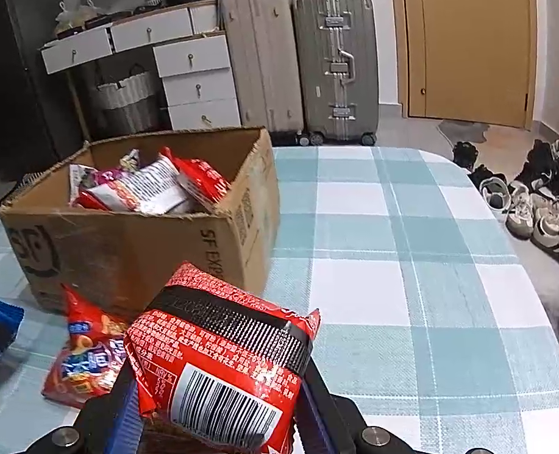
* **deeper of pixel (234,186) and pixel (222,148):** Pixel (222,148).
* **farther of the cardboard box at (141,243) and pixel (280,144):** Pixel (280,144).
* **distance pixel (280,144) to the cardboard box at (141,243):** 1.617 m.
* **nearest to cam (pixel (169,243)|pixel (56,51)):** Pixel (169,243).
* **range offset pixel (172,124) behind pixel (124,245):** 1.561 m.
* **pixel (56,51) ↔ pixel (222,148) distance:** 1.746 m.
